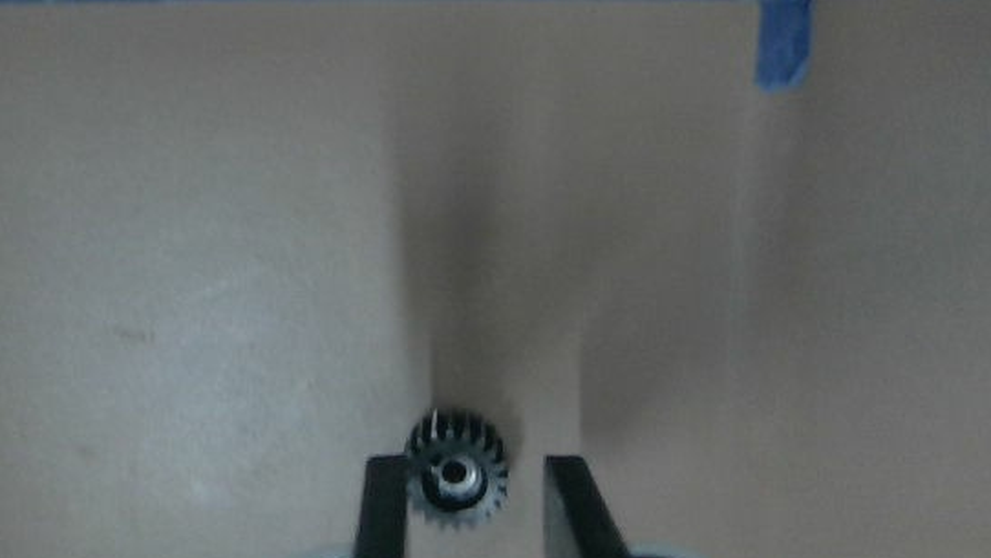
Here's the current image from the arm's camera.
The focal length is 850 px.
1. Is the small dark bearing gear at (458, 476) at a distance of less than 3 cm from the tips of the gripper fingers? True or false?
true
